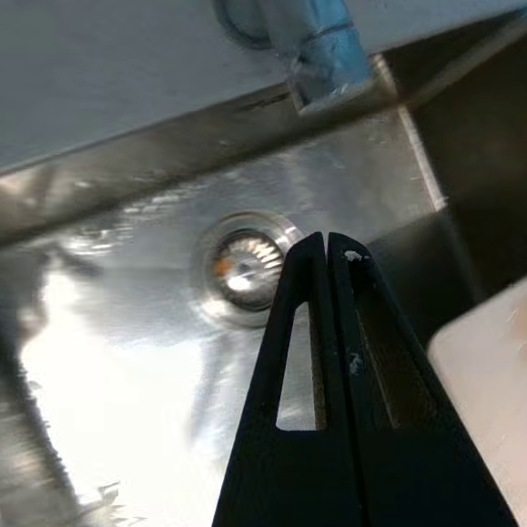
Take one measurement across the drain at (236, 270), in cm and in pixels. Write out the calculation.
True size ≈ 11.7 cm
Opposite edges: (217, 318), (261, 212)
Apparent size = √((261 - 217)² + (318 - 212)²) = 115 px
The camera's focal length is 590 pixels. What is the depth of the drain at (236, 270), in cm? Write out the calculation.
Depth = focal length · true size / apparent size = 590 · 11.7 / 115 = 60.0 cm
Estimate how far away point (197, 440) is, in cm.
59.3
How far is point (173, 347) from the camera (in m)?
0.587
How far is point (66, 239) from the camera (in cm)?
56.7
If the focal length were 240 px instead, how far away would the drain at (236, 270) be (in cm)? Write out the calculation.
Depth = focal length · true size / apparent size = 240 · 11.7 / 115 = 24.4 cm
